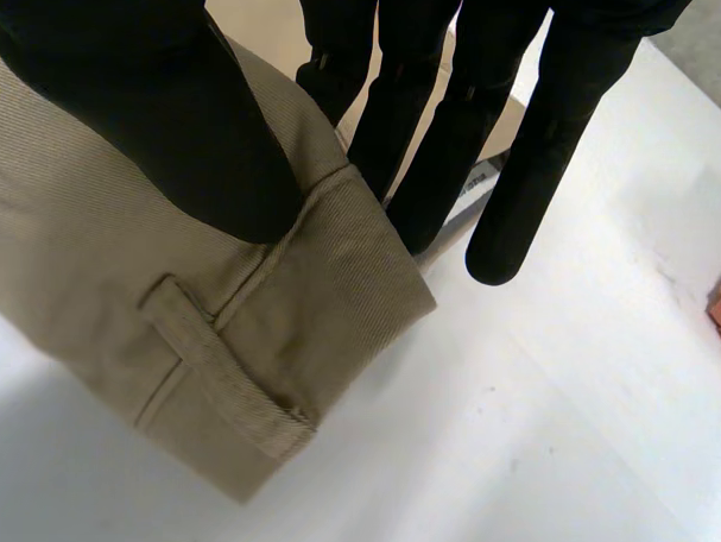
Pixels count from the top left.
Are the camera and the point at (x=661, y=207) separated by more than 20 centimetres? yes
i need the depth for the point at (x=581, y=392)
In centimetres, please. 24.7 centimetres
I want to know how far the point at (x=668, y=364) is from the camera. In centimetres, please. 28.8 centimetres
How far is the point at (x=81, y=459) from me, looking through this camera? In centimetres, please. 14.1 centimetres
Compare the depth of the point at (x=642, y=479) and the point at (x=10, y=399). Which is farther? the point at (x=642, y=479)
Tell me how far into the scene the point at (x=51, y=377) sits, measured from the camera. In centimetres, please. 14.6 centimetres
